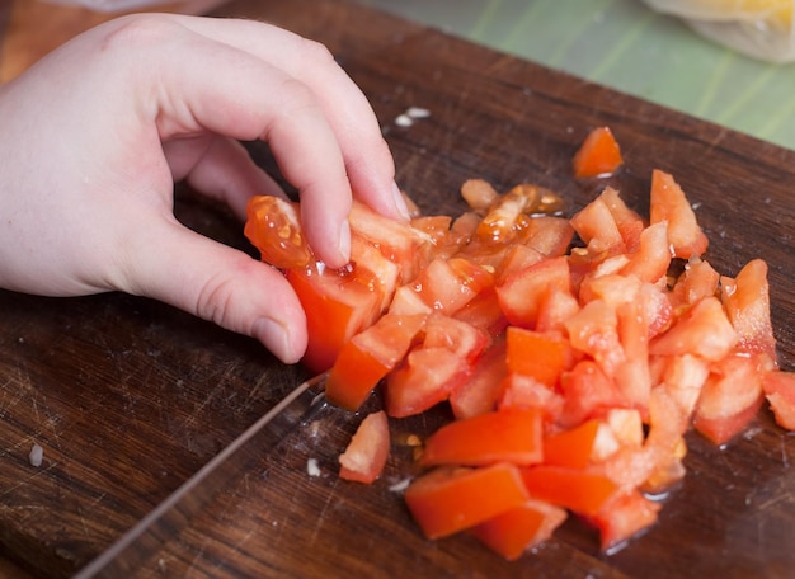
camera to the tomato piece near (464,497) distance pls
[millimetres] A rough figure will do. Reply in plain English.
439 millimetres, roughly.
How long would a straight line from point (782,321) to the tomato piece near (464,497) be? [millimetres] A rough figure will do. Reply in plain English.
Best guess: 139 millimetres.
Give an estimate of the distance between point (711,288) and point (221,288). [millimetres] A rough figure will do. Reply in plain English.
roughly 165 millimetres
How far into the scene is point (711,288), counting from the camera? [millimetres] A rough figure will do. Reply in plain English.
I'd say 498 millimetres.
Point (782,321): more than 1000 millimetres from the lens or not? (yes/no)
No.
